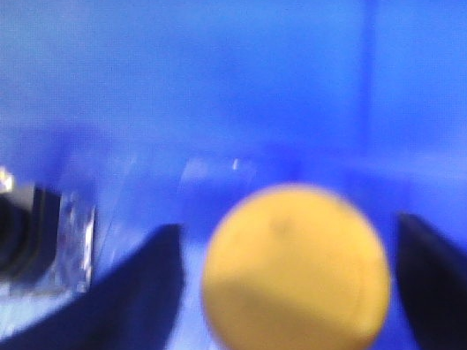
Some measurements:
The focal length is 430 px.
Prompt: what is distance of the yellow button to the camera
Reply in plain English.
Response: Roughly 8.6 cm.

